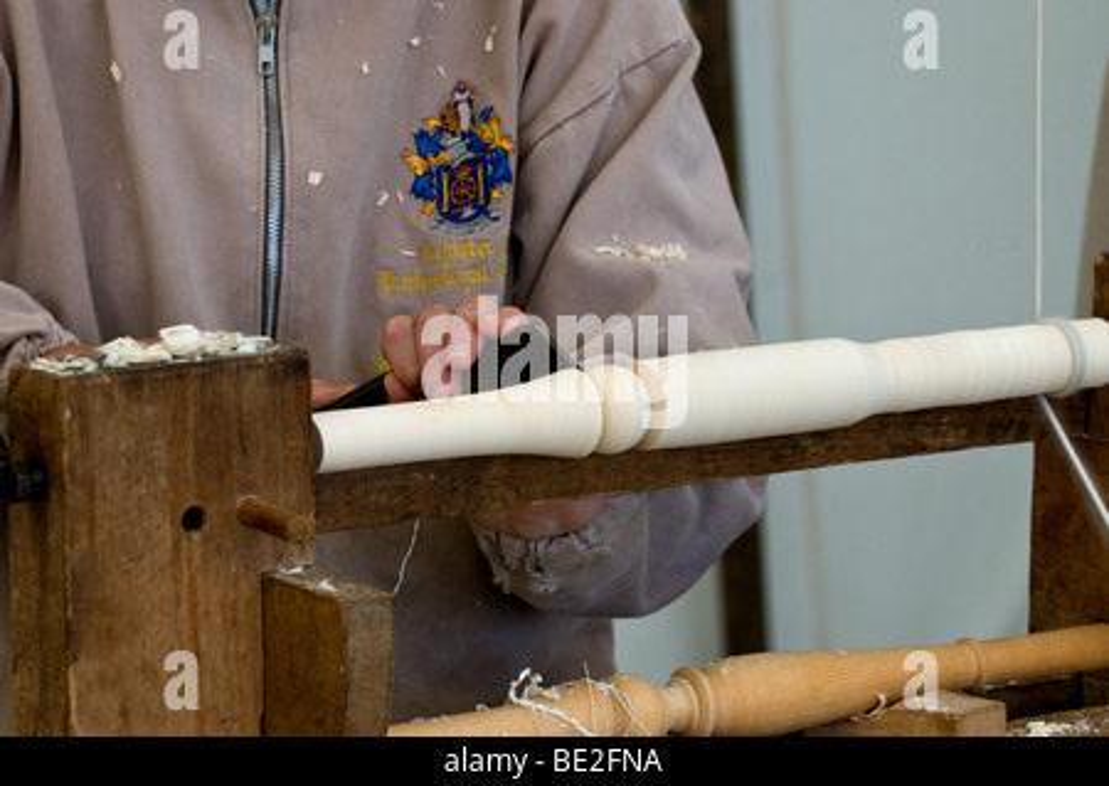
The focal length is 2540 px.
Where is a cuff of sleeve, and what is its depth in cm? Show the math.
Position in the image: (558, 553)
Edges: (494, 577), (644, 511)
Span in pixels = √((644 − 494)² + (577 − 511)²) = 164 px
Actual span ≈ 9.7 cm
Distance from the camera = focal length × actual span / span in pixels = 2540 × 9.7 / 164 = 150.2 cm
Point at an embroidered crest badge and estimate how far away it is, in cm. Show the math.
Position in the image: (462, 163)
Edges: (459, 232), (464, 82)
Span in pixels = √((464 − 459)² + (232 − 82)²) = 150 px
Actual span ≈ 9.6 cm
Distance from the camera = focal length × actual span / span in pixels = 2540 × 9.6 / 150 = 162.6 cm
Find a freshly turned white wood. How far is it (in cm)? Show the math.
Position in the image: (467, 427)
Edges: (314, 444), (600, 410)
Span in pixels = √((600 − 314)² + (444 − 410)²) = 288 px
Actual span ≈ 14.1 cm
Distance from the camera = focal length × actual span / span in pixels = 2540 × 14.1 / 288 = 124.4 cm
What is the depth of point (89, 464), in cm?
112.1
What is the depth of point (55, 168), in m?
1.504
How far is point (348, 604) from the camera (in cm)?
111.5
